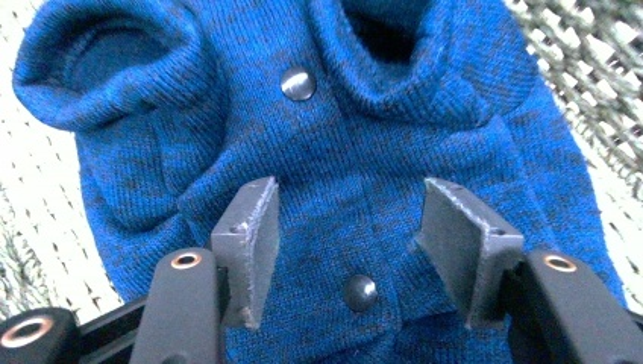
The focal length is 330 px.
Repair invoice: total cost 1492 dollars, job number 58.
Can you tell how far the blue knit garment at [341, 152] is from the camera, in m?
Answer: 0.117 metres
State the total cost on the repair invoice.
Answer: 1492 dollars
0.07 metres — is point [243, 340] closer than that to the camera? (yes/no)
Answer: no
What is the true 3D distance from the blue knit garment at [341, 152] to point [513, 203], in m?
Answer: 0.063 metres
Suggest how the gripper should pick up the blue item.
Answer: Pinch a fold and lift gently
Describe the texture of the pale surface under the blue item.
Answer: Coarse and woven
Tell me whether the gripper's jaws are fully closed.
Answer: No, the jaws are apart.
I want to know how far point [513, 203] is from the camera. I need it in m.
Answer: 0.116 metres
